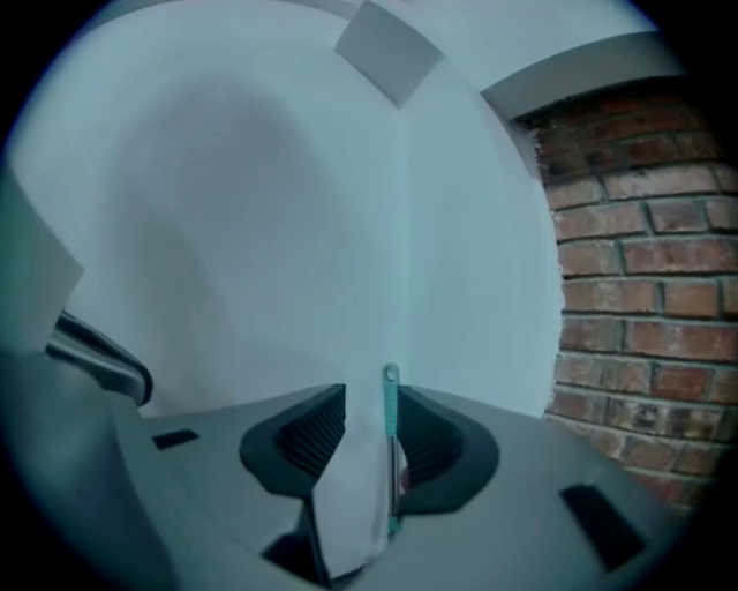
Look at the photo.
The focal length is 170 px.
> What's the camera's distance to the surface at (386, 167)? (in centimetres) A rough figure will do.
The depth is 25 centimetres.
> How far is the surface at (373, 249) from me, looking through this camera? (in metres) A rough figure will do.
About 0.24 metres from the camera.
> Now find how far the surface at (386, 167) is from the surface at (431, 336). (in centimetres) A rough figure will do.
They're about 27 centimetres apart.
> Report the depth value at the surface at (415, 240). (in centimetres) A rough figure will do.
Close to 24 centimetres.
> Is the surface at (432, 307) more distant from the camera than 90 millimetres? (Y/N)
Y
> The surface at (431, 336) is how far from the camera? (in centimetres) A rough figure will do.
Somewhere near 21 centimetres.
